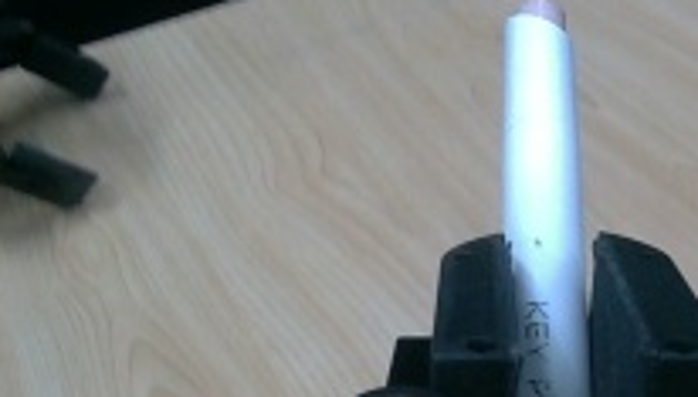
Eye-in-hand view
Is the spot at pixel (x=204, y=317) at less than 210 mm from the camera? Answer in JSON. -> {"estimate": false}
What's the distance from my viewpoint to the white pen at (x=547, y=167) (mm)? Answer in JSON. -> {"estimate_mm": 119}
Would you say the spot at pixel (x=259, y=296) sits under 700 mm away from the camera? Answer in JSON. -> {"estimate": true}
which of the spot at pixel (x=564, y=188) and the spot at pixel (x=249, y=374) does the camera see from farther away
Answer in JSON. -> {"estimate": "spot at pixel (x=249, y=374)"}
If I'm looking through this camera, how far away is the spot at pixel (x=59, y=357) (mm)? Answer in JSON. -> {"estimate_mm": 335}
